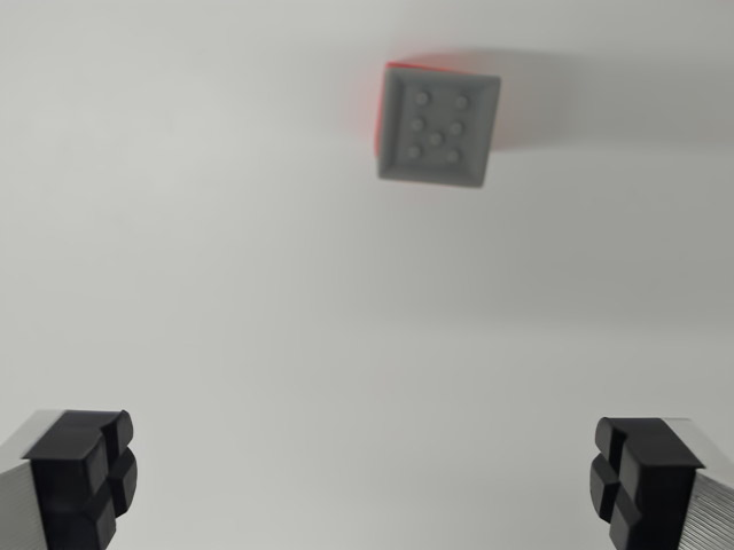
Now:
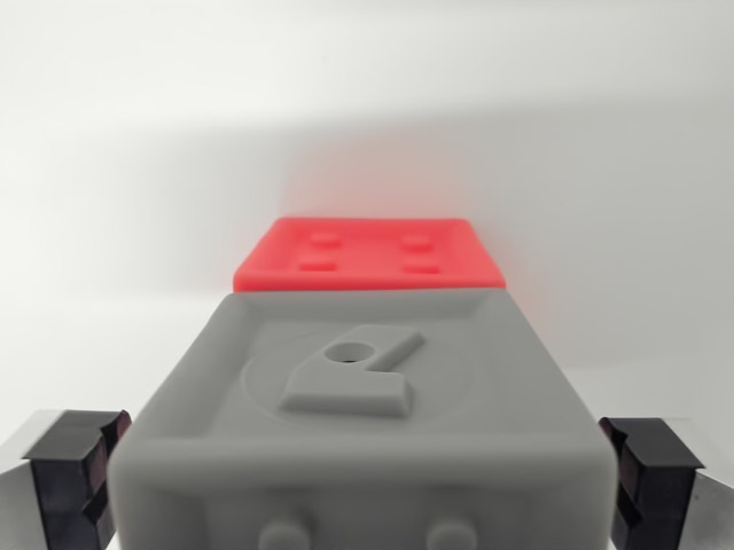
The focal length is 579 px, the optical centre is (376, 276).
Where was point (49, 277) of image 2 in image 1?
[283, 81]
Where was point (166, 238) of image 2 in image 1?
[337, 69]
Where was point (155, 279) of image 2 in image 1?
[329, 87]
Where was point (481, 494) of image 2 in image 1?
[470, 86]
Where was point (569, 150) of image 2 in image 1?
[511, 49]
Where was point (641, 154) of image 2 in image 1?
[540, 54]
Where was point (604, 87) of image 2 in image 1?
[528, 24]
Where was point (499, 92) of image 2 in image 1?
[486, 20]
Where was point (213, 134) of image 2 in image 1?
[366, 24]
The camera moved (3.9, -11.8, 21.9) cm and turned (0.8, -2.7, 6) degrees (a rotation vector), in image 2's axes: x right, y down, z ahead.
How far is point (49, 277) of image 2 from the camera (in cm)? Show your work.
Match in image 1: (283, 81)
Lens distortion: small
Corrected for the turn = (283, 81) rotated by (-0.8, 2.7, -6) degrees = (292, 101)
Disparity in x = 292 - 49 = 243 px
Pixels from centre = 292 - 376 = -84 px
Depth = (focal length * move right - pixels from centre * move ahead) / disparity = (579 * 3.9 - (-84) * 21.9) / 243 = (2258.1 - (-1839.6)) / 243 = 4097.7 / 243 = 16.9 cm
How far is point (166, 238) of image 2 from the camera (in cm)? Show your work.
Match in image 1: (337, 69)
Lens distortion: small
Corrected for the turn = (337, 69) rotated by (-0.8, 2.7, -6) degrees = (344, 82)
Disparity in x = 344 - 166 = 178 px
Pixels from centre = 344 - 376 = -32 px
Depth = (focal length * move right - pixels from centre * move ahead) / disparity = (579 * 3.9 - (-32) * 21.9) / 178 = (2258.1 - (-700.8)) / 178 = 2958.9 / 178 = 16.6 cm
